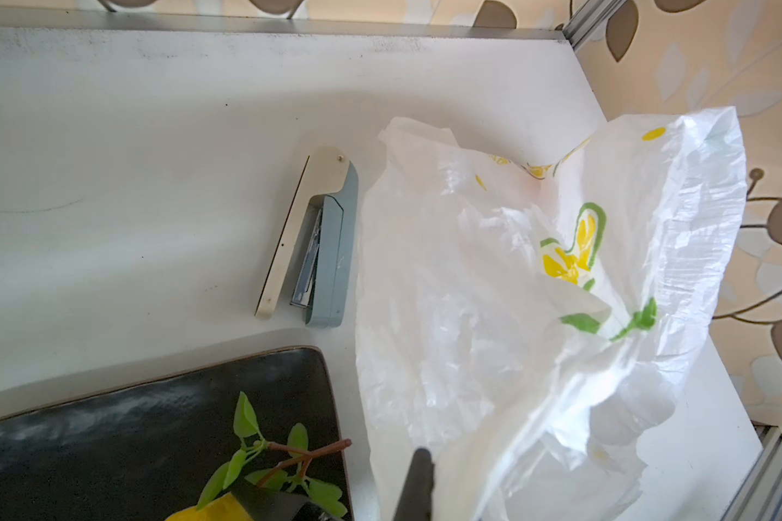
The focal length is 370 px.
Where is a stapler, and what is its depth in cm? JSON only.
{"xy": [326, 192], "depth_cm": 31.9}
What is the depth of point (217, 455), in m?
0.25
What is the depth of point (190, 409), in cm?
25.3
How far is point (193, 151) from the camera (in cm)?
31.8
